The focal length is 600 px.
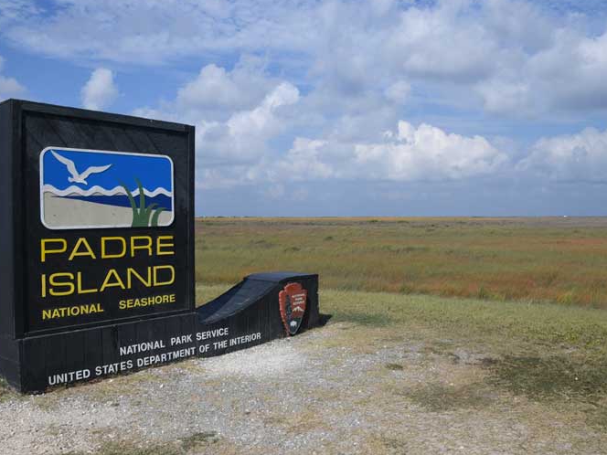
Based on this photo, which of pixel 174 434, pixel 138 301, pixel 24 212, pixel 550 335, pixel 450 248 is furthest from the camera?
pixel 450 248

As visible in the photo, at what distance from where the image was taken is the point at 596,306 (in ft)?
51.4

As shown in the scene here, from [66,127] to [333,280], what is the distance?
1389 cm

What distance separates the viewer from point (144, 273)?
8.10 m

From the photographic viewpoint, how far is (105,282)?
25.0ft

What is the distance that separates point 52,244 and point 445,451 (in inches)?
193

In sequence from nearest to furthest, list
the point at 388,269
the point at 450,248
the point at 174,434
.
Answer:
the point at 174,434, the point at 388,269, the point at 450,248

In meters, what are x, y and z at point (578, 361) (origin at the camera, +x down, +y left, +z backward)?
(1.98, -4.06, -8.95)

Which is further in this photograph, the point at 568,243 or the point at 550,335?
the point at 568,243

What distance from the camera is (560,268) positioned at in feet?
73.1

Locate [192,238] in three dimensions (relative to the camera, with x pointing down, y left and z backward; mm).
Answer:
(164, 1587, -8567)

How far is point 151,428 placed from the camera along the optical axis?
5.85 metres

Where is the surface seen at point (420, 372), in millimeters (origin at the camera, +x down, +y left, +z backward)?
(1956, -1584, -8132)

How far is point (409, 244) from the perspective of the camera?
3761 cm

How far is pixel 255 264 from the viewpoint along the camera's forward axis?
25272 mm

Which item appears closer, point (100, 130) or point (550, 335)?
point (100, 130)

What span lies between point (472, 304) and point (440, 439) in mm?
9309

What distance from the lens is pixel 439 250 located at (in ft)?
102

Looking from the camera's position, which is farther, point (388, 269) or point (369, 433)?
point (388, 269)

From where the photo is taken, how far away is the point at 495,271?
21.7 m

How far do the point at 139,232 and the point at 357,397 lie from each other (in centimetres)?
359

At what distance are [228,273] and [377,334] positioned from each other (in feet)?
40.6

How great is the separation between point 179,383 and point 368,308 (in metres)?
6.74
